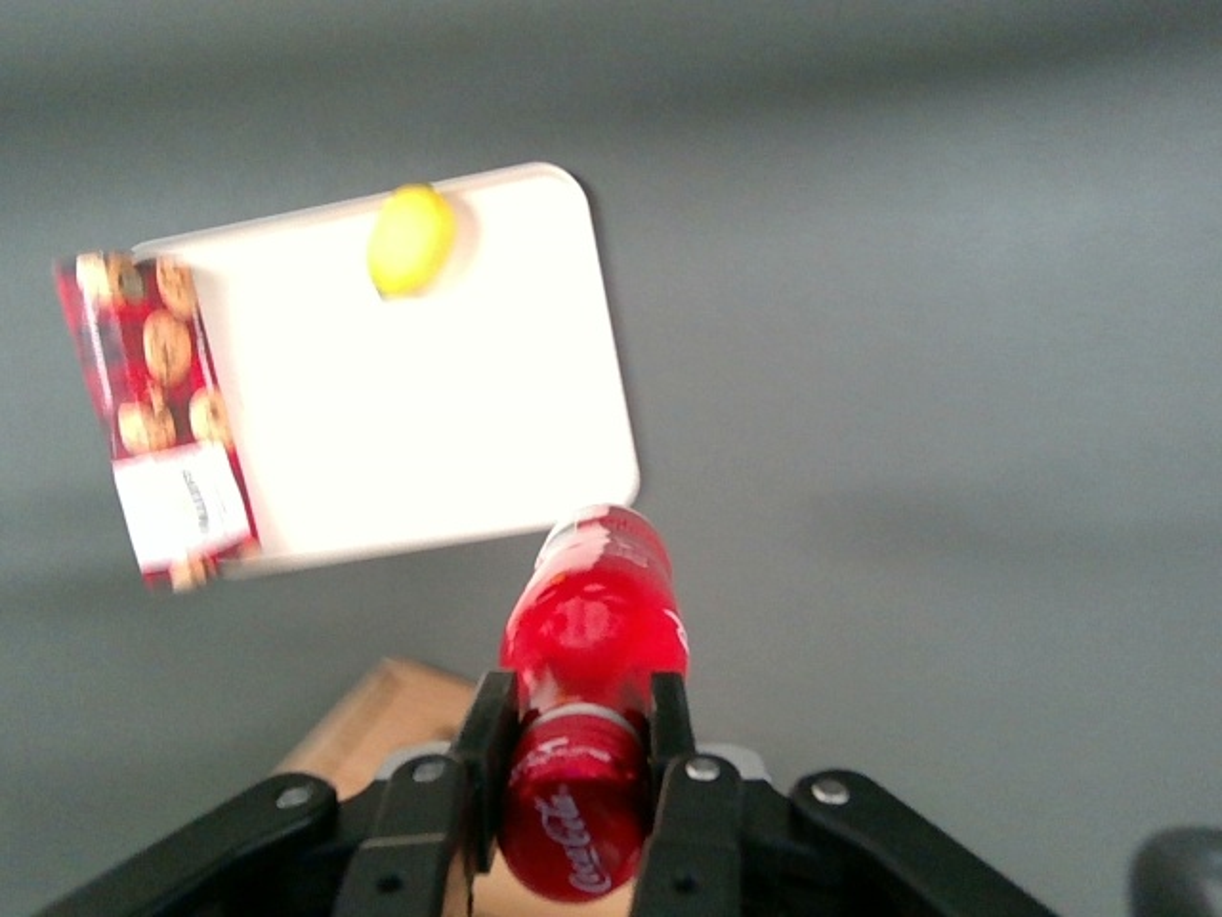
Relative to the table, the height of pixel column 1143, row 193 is 0.000 m.
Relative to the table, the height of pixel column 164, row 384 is 0.048 m.
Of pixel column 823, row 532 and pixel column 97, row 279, pixel column 97, row 279 is higher.
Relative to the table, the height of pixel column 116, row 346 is 0.070 m.
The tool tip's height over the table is 0.406 m.
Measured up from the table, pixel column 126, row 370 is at 0.071 m.
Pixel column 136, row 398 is 0.070 m above the table.
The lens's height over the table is 0.547 m.
